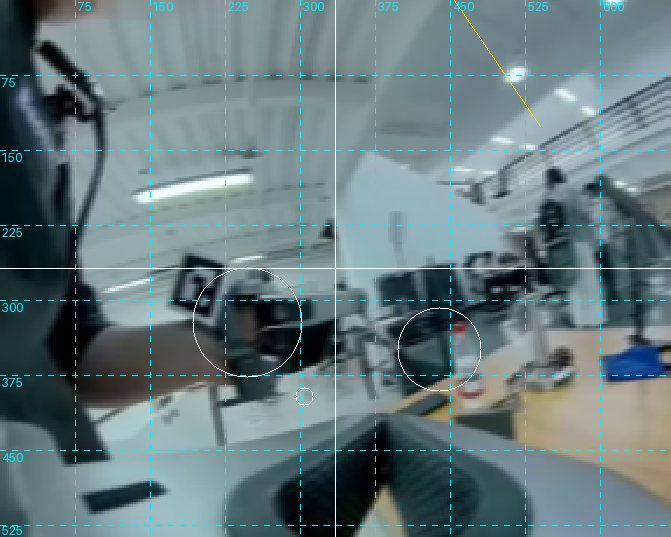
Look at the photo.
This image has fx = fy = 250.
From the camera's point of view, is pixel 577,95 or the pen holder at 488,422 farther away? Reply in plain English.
I'd go with pixel 577,95.
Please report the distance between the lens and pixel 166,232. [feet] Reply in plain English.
I'd say 12.6 ft.
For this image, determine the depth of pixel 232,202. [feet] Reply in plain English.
11.7 ft.
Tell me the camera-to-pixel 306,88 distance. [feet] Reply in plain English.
That's 6.2 ft.
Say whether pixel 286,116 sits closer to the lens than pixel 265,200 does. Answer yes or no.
yes
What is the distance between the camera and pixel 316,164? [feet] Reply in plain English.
Approximately 10.6 ft.
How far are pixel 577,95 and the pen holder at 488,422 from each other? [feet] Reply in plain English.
21.2 ft or so.
